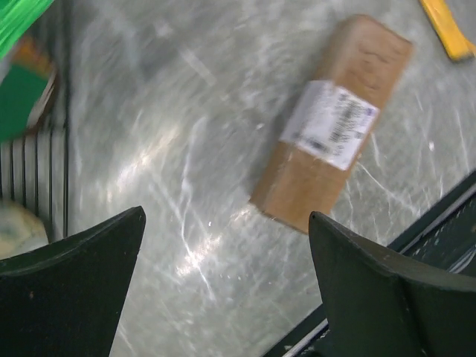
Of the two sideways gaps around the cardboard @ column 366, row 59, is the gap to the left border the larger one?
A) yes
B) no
A
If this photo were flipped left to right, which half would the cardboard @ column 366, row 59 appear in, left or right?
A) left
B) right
A
